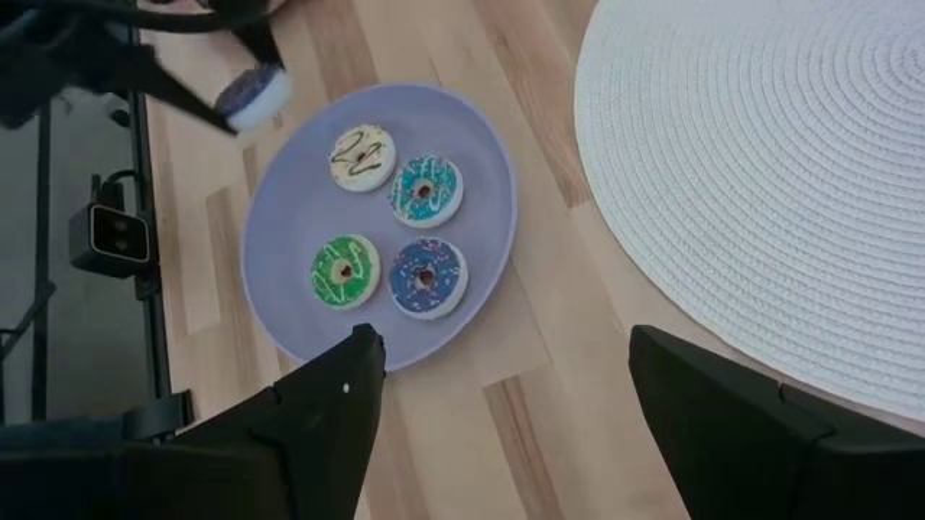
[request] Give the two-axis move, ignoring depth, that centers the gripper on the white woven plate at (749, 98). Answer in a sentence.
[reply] Lining the jaws up with the white woven plate at (749, 98) requires a translation of 0.150 m right and 0.049 m up.
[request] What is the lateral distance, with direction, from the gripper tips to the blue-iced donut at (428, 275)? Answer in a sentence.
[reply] The lateral shift required before the jaws line up with the blue-iced donut at (428, 275) is 0.033 m left.
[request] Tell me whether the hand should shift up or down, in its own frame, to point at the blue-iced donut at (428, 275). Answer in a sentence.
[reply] In the end effector's frame, the vertical direction toward the blue-iced donut at (428, 275) is down.
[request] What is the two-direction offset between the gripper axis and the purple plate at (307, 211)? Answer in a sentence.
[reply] To center the purple plate at (307, 211) on the tool axis, the gripper moves 0.125 m left and 0.030 m down.
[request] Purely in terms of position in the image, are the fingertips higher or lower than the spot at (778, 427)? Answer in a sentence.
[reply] The fingertips are higher in the image.
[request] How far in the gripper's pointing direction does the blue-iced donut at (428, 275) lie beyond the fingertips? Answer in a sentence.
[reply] The along-axis distance from the fingertips to the blue-iced donut at (428, 275) works out to 0.165 m.
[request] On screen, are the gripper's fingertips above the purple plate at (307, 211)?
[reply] No.
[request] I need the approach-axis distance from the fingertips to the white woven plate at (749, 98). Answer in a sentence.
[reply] The fingertips would come level with the white woven plate at (749, 98) after a forward move of 0.184 m.
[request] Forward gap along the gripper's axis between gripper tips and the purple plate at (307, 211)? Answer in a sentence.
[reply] The forward offset of the purple plate at (307, 211) from the gripper's fingertips along the approach axis is 0.233 m.
